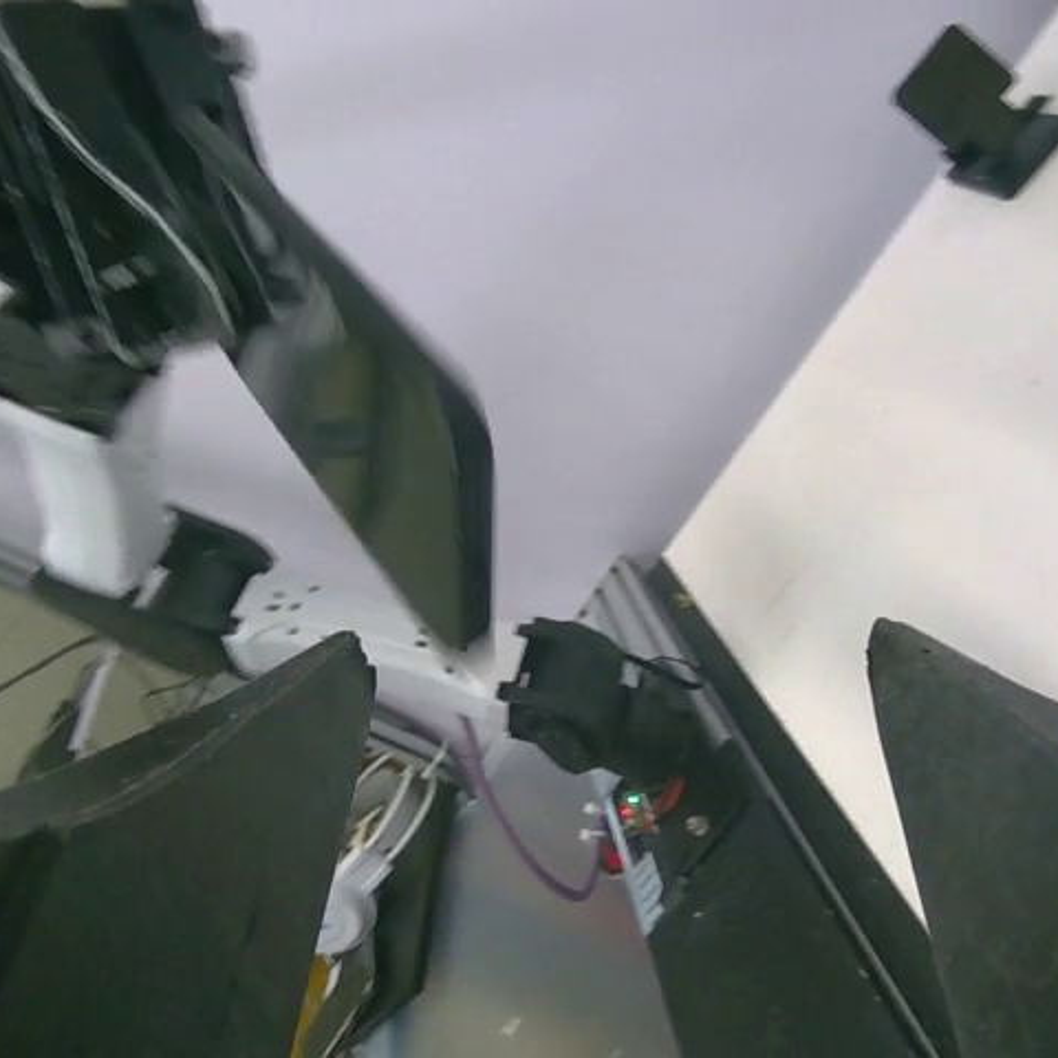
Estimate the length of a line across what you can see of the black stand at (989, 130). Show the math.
True span ~ 12.4 cm
Opposite edges: (913, 66), (1038, 171)
Span in pixels = sqrt((1038 - 913)**2 + (171 - 66)**2) = 163 px
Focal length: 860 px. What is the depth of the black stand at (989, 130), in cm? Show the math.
Distance from the camera = focal length * true span / span in pixels = 860 * 12.4 / 163 = 65.4 cm
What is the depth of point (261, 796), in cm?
10.4
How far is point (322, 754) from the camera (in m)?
0.124
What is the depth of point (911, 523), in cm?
56.4
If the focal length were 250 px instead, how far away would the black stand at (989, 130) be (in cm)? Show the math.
Distance from the camera = focal length * true span / span in pixels = 250 * 12.4 / 163 = 19.0 cm
